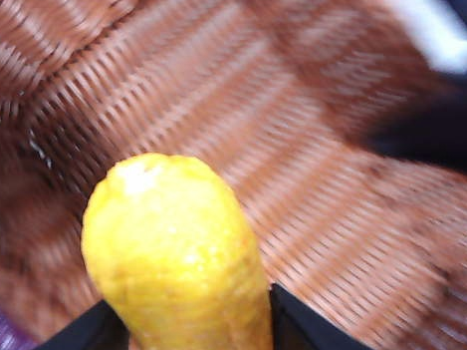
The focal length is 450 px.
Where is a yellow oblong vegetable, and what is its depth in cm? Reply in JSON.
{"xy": [176, 286], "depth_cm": 9.2}
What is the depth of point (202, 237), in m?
0.092
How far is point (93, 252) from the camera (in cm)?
9.6
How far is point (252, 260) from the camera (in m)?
0.102
